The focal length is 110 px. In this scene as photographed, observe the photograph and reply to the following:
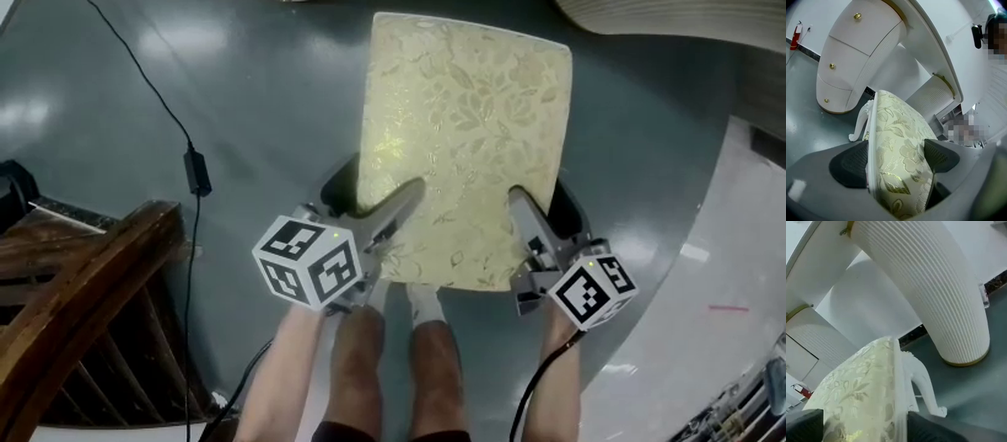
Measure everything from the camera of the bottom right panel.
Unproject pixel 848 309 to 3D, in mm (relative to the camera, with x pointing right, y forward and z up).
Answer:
(-362, 802, 184)

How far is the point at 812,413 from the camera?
0.045 m

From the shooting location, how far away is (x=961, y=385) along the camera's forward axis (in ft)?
1.506

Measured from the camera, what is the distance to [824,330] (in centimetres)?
48.6

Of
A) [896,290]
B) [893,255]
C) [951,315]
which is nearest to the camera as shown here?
[893,255]

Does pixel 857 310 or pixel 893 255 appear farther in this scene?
pixel 857 310

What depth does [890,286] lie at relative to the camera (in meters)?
0.757

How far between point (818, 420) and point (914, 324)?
2.925ft

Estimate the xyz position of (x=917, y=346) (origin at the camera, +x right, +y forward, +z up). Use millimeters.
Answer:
(163, 847, -109)

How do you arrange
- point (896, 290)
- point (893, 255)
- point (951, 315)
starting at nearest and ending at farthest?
point (893, 255) < point (951, 315) < point (896, 290)

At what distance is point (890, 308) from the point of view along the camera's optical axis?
0.833m

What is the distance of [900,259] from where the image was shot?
32.2 centimetres

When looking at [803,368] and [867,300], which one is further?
[867,300]

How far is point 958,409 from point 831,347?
0.652 meters

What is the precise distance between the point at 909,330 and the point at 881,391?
0.851 m

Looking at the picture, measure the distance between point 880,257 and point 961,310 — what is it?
1.019 feet

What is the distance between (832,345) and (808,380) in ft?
0.745

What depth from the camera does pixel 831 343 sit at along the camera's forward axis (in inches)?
18.90

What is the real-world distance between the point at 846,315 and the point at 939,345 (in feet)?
2.283

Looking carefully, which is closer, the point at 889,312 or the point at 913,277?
the point at 913,277

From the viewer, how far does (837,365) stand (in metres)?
0.471

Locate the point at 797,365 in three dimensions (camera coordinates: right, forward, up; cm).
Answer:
(-46.1, 35.6, -14.6)

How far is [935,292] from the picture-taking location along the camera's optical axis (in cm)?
36.1
